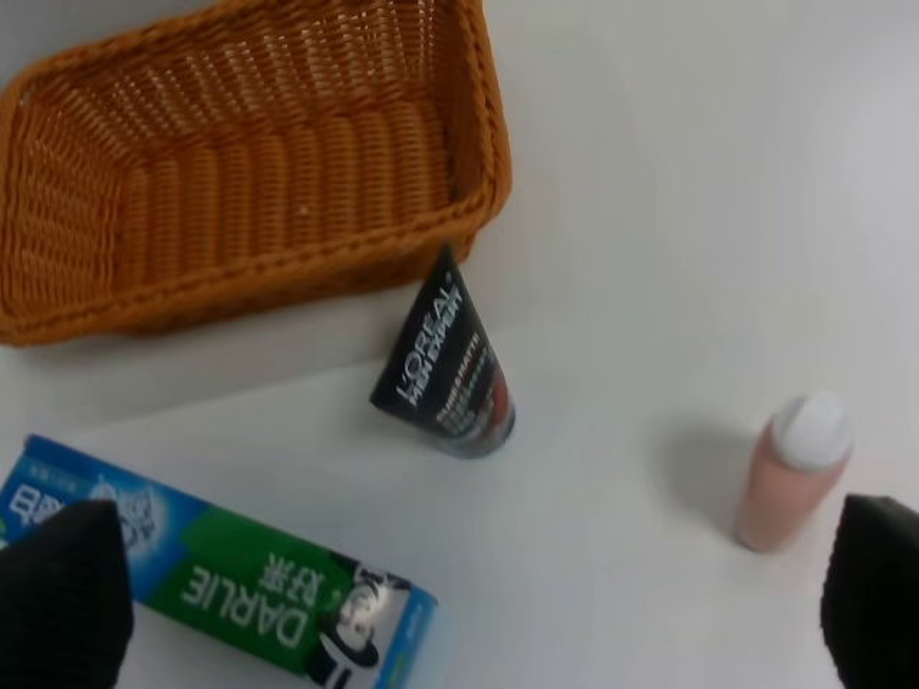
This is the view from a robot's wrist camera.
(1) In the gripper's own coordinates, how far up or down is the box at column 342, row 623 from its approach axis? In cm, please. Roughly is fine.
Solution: down 20
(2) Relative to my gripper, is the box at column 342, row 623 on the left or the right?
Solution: left
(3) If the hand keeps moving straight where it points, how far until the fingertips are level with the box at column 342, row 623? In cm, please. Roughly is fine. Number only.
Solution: 22
